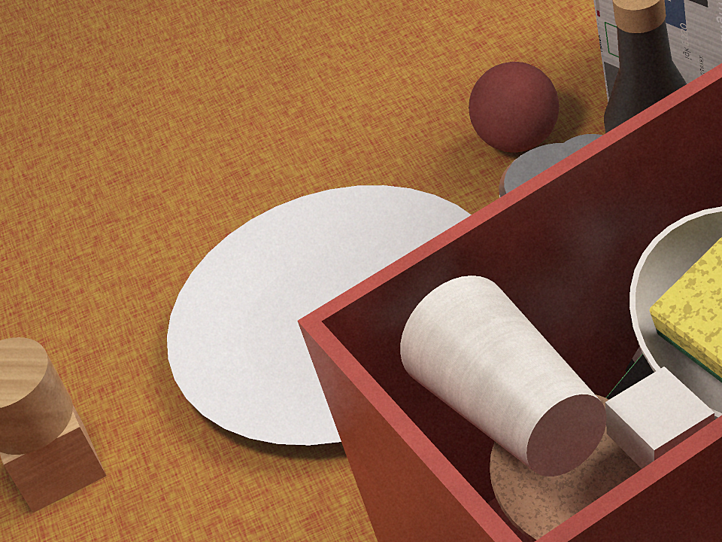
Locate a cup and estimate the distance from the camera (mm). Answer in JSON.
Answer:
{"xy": [502, 376], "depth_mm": 763}

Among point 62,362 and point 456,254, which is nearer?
point 456,254

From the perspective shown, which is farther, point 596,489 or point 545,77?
point 545,77

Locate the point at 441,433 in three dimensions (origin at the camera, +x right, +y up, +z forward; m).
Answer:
(0.047, -0.095, 0.916)

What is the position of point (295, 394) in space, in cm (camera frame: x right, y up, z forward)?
(-4.4, -8.4, 107.3)

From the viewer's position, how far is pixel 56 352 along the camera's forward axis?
116.0 centimetres

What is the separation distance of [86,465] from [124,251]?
22.4cm

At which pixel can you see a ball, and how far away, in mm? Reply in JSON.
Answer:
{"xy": [514, 107], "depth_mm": 1154}

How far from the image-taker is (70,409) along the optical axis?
40.73 inches

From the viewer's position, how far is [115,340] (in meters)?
1.155

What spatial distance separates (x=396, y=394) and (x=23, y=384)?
26.4 cm

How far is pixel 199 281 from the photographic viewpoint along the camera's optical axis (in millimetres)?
1155

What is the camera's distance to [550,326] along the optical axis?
3.003ft

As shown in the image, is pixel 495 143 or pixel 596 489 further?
pixel 495 143

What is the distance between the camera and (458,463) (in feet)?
3.082

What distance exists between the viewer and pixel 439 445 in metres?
0.920

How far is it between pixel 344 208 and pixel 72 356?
0.229m

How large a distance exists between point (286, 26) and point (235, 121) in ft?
0.414

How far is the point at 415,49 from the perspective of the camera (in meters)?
1.321
